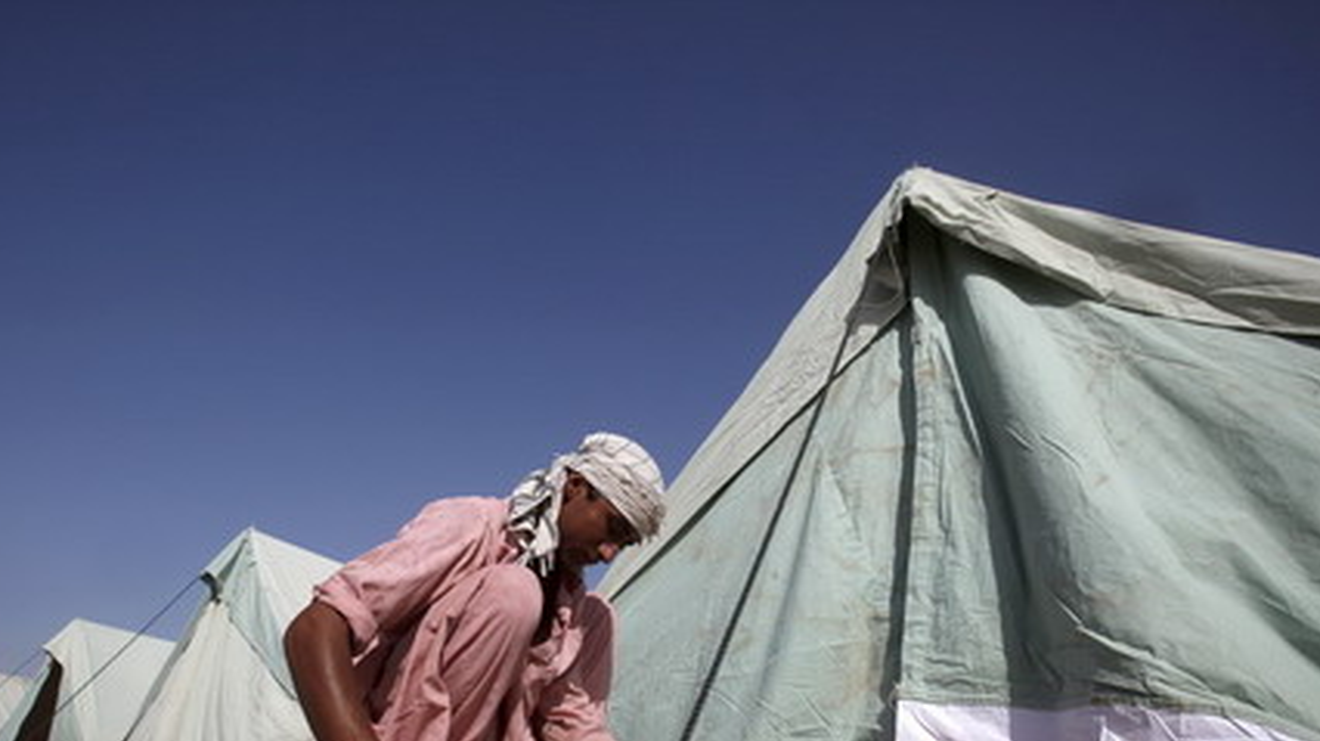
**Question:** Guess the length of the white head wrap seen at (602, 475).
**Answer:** 0.37 metres

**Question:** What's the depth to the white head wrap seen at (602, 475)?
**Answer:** 2.29 metres

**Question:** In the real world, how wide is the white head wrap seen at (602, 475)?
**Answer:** 0.26 metres

